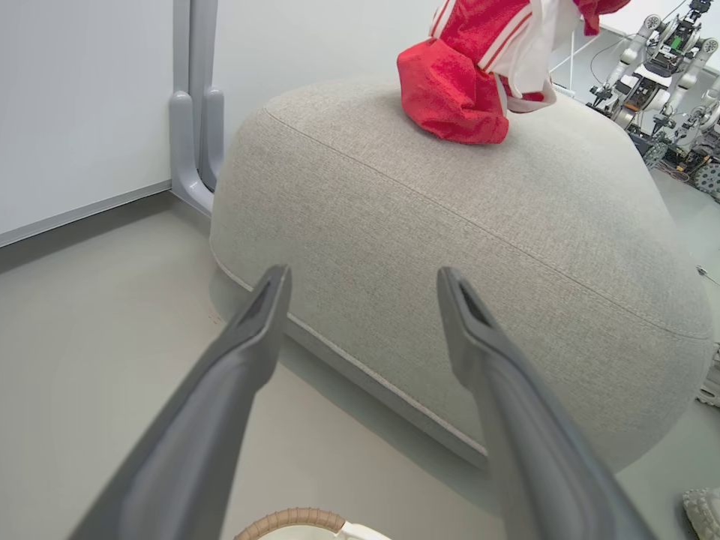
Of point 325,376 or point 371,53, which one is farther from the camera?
point 371,53

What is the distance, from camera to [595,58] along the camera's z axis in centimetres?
306.3

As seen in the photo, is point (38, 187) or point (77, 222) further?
point (77, 222)

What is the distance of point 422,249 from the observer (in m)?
0.338

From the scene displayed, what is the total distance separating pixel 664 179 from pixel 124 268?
299.3cm

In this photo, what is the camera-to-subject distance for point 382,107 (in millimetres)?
415

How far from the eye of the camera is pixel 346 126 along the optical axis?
14.88 inches

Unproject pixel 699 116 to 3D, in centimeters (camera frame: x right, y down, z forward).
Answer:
(238.8, -107.7, 248.1)

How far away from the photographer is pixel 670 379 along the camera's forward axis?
1.001 ft

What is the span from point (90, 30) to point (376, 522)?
68.0 centimetres

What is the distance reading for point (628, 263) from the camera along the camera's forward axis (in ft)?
1.068

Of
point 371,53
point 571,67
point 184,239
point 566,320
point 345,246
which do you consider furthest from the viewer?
point 571,67

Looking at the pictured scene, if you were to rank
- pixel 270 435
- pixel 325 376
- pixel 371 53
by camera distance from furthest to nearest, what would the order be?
1. pixel 371 53
2. pixel 325 376
3. pixel 270 435

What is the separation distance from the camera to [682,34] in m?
1.907

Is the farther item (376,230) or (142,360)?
(142,360)

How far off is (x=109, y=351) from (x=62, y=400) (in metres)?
0.076

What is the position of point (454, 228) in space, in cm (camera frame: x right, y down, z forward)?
(8.5, -3.8, 33.2)

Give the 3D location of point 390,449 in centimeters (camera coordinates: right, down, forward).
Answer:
(4.0, 23.9, 49.2)

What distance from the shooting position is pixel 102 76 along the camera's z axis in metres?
0.458

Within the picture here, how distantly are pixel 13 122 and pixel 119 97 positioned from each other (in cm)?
13.6

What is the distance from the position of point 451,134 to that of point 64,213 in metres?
0.551

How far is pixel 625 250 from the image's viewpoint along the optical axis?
33.5 cm

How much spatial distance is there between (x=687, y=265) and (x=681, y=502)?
0.466 meters
